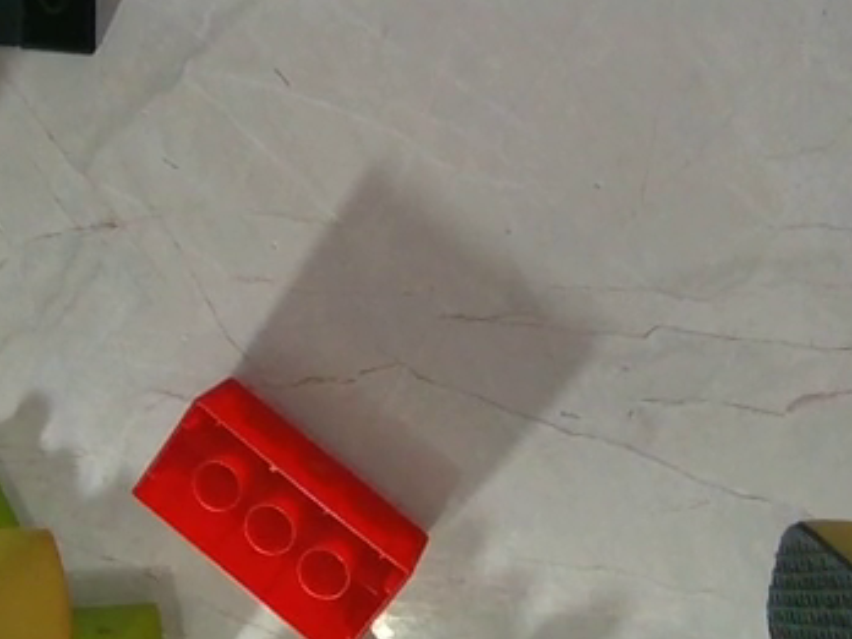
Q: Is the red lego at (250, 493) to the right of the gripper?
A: no
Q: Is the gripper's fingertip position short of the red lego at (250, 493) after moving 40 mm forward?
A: yes
